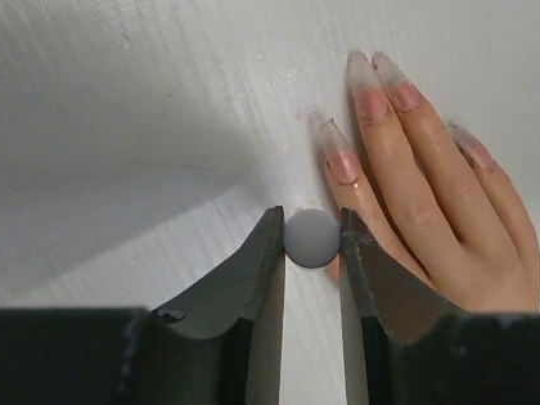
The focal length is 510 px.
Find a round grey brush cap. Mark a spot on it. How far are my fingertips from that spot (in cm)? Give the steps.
Where the fingertips would meet: pixel (313, 220), depth ~ 14.9 cm
Round grey brush cap: pixel (311, 230), depth ~ 13.2 cm
Ahead = object depth - fingertip depth = 13.2 - 14.9 = -1.7 cm
Right of the fingertips ~ 0.0 cm
Down from the fingertips ~ 0.1 cm
Distance = sqrt(ahead**2 + right**2 + down**2) = sqrt((-1.7)**2 + 0.0**2 + 0.1**2) = 1.7 cm
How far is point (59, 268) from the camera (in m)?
0.14
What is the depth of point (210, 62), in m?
0.14
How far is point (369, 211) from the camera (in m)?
0.18
